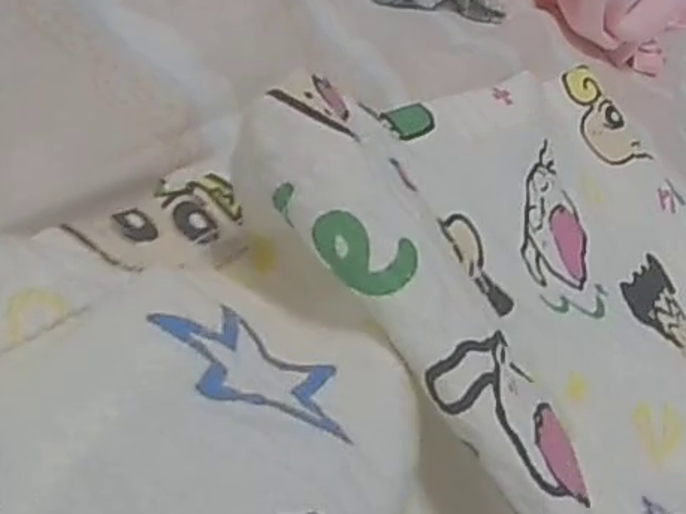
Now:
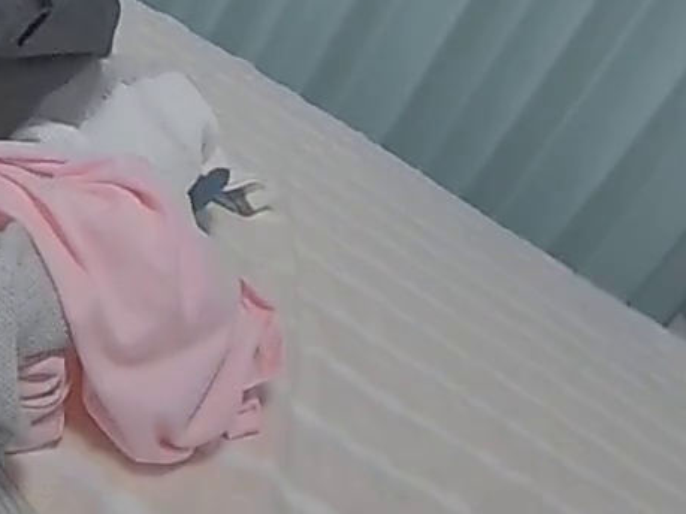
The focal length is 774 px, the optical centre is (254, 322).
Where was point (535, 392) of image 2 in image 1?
out of view
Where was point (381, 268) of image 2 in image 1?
out of view
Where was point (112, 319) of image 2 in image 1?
out of view
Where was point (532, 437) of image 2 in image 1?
out of view
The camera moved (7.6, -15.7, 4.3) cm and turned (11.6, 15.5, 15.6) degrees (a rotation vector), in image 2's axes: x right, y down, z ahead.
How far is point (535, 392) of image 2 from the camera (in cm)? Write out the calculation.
In image 1: out of view, so can't triangulate
Depth: about 69.6 cm
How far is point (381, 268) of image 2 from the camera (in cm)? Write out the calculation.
In image 1: out of view, so can't triangulate
Depth: about 74.9 cm
